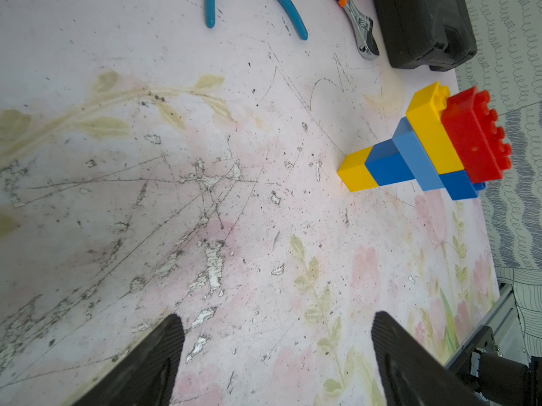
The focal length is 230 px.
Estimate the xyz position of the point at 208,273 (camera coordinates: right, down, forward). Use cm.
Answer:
(-4.9, 5.1, 18.0)

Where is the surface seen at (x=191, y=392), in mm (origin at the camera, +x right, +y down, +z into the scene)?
(-56, 125, 165)

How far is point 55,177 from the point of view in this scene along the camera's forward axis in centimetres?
14.0

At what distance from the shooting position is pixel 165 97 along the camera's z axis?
177 millimetres

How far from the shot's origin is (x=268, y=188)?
21.7 centimetres

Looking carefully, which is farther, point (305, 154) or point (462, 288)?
point (462, 288)

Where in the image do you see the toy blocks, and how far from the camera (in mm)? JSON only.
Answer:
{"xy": [425, 147], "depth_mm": 189}

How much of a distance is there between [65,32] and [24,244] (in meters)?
0.127

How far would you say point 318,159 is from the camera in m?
0.257

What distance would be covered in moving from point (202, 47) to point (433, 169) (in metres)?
0.228

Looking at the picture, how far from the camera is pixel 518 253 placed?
542mm

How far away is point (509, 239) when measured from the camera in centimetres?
55.4

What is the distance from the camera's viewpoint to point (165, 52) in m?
0.181

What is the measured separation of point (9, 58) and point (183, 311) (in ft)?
0.589

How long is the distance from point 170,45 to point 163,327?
0.638 ft

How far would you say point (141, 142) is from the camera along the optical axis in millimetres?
166

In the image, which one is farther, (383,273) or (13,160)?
(383,273)

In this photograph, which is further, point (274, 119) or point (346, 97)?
point (346, 97)
